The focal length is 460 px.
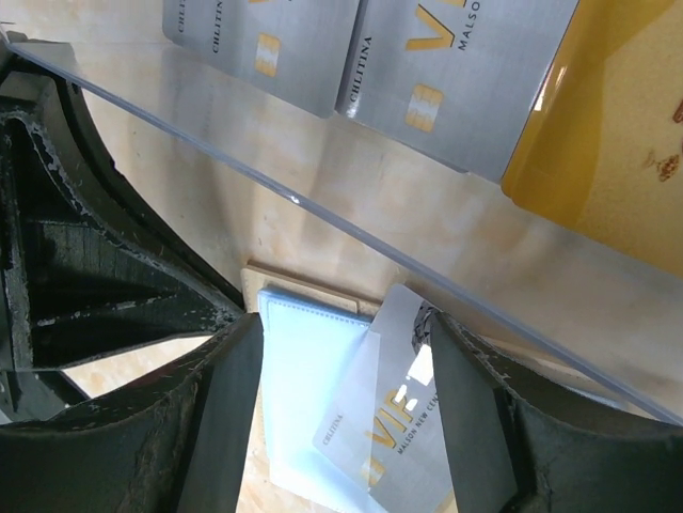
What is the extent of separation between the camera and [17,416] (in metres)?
0.47

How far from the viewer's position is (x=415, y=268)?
15.5 cm

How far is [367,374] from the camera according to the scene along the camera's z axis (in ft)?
0.58

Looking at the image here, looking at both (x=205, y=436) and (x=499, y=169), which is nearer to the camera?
(x=205, y=436)

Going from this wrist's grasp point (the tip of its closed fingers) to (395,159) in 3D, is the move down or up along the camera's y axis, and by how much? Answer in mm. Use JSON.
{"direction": "up", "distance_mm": 52}

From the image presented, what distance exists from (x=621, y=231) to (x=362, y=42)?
8.2 centimetres

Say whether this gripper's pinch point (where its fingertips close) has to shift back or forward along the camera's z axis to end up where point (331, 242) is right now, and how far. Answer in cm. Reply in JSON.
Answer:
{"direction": "forward", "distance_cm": 2.3}

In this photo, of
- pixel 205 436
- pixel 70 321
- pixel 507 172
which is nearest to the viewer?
pixel 205 436

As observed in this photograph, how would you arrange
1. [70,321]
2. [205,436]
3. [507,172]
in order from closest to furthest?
[205,436] < [507,172] < [70,321]

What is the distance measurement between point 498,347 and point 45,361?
15.8 cm

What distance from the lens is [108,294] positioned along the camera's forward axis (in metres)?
0.17

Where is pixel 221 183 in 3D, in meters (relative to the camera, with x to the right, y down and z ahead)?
(-0.050, -0.031, 0.195)

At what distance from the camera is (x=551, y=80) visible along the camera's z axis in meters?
0.10

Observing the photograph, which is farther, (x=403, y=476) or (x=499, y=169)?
(x=403, y=476)

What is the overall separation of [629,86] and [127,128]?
0.20 m

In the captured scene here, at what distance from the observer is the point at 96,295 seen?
0.17 metres

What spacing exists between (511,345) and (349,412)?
7.5 centimetres

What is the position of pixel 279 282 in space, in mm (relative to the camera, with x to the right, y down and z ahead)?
(-26, 11, 194)

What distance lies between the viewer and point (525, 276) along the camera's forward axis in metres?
0.14

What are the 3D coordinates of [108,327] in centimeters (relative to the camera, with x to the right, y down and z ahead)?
(-8.9, 2.7, 17.9)

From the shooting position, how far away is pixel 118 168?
232 mm

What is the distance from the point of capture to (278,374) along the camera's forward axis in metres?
0.20

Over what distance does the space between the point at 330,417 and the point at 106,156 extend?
0.13m

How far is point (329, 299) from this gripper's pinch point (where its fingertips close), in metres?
0.04

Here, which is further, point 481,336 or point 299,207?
point 299,207

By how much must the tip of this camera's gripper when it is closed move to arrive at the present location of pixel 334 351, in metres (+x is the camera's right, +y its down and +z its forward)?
(-0.004, 0.015, 0.032)

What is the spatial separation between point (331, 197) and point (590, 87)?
91 millimetres
